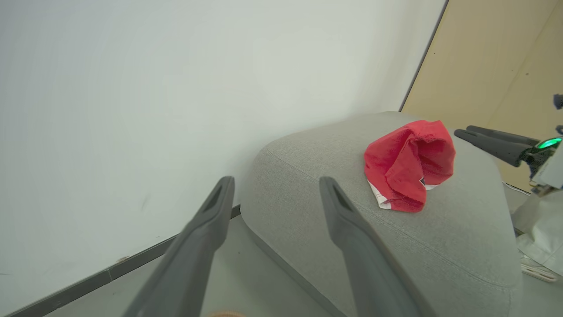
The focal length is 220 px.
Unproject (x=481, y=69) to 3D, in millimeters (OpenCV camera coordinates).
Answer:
(1079, -443, 1111)

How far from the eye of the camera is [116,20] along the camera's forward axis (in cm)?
29.8

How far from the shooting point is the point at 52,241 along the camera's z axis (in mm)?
364

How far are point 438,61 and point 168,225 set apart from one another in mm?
1624

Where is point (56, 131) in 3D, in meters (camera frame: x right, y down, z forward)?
(-0.331, -0.030, 0.304)

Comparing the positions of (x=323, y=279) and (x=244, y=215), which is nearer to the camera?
(x=323, y=279)

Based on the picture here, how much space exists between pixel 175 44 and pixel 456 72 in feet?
4.861

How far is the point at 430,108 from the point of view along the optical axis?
135.2cm

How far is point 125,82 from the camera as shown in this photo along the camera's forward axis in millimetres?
342

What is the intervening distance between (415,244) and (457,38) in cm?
138.8

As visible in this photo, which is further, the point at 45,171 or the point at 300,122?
the point at 300,122

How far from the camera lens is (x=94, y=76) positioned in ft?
1.015

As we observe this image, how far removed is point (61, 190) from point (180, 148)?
208mm

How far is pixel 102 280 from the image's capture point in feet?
1.528

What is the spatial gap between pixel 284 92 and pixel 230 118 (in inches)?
7.48

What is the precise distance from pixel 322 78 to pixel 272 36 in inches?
10.79

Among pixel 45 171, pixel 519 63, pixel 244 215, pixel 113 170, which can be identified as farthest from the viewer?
pixel 519 63

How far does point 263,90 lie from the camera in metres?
0.570

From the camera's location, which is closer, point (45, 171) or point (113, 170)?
point (45, 171)

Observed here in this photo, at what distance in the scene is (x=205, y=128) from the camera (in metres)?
0.497

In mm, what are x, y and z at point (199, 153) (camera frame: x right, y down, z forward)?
(-195, 5, 520)

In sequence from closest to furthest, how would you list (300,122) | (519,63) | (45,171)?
1. (45,171)
2. (300,122)
3. (519,63)

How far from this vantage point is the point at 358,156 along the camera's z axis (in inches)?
19.06
